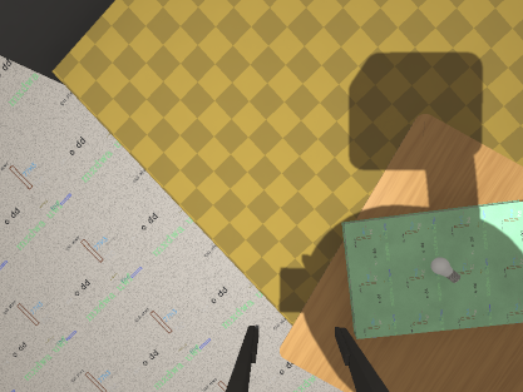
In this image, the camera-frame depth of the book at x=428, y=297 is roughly 420 millimeters.
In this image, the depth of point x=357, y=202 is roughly 450 millimeters.
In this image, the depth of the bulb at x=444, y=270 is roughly 400 millimeters.
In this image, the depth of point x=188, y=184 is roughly 468 millimeters.
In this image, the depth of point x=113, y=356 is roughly 1137 millimeters.
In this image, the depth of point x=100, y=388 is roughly 1143 millimeters.
